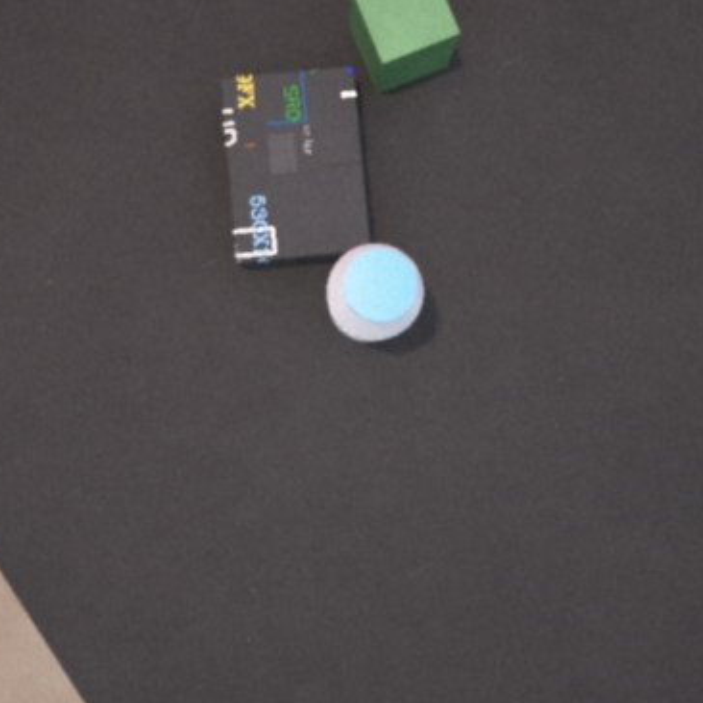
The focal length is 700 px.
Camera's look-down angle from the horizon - 89°
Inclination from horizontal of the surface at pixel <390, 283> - 0°
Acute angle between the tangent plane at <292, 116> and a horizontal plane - 0°
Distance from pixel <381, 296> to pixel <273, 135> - 14.0 cm
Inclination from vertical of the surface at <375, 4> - 90°
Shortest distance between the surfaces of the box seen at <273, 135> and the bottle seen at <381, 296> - 0.4 cm
